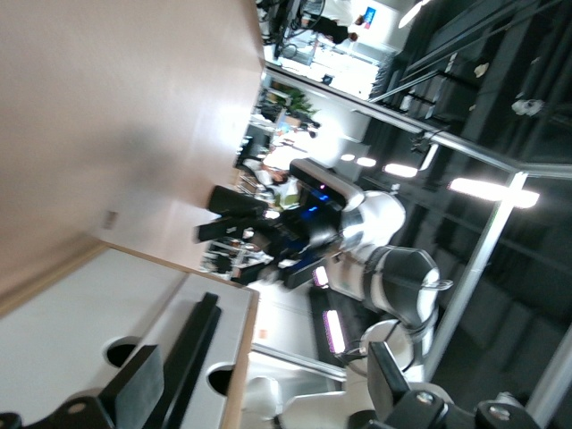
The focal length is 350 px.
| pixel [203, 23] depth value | 52.8 cm |
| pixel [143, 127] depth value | 44.2 cm |
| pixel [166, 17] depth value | 39.7 cm |
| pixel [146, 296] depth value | 36.2 cm |
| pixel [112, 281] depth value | 36.8 cm |
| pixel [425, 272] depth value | 54.5 cm |
